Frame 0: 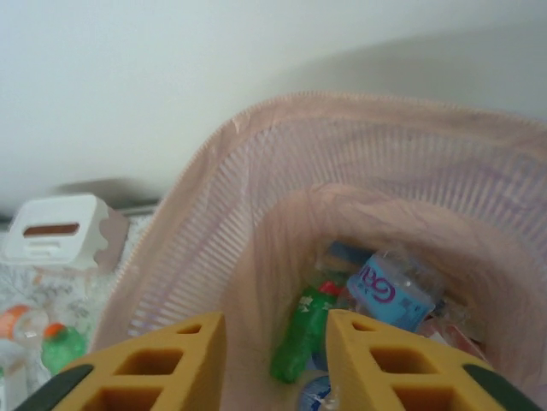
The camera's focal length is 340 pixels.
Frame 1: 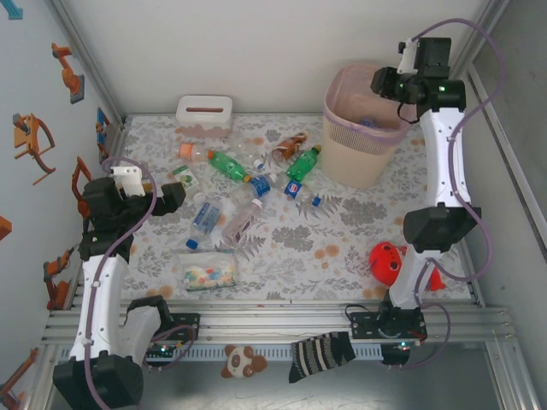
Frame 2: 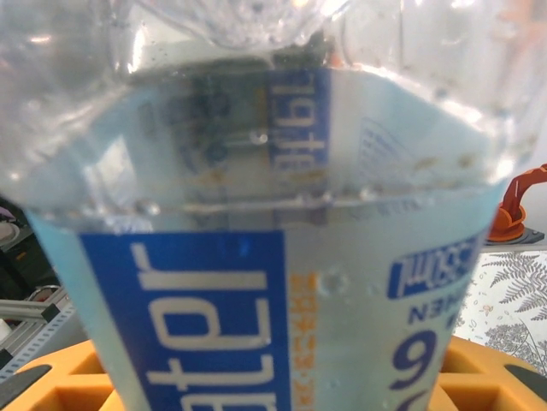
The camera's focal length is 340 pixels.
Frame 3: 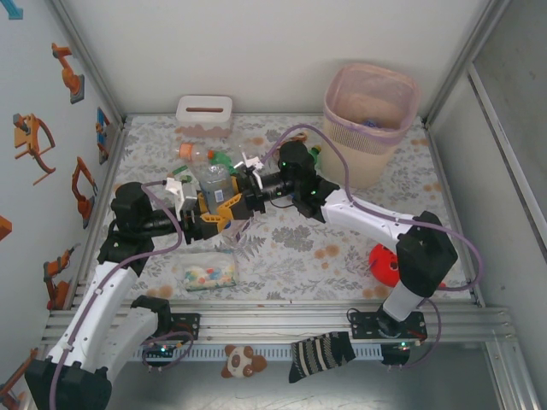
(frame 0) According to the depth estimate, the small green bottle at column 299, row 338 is 38.2 cm from the camera.
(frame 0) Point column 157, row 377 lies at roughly 6.0 cm from the camera.
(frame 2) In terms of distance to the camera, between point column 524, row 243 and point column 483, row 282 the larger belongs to point column 524, row 243.
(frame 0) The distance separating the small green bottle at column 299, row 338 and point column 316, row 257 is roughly 9.4 cm.
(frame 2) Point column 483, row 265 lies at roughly 49.7 cm from the camera.
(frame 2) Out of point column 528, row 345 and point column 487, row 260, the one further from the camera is point column 487, row 260.
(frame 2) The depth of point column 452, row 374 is 6.0 cm.
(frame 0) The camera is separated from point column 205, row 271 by 26.5 cm.
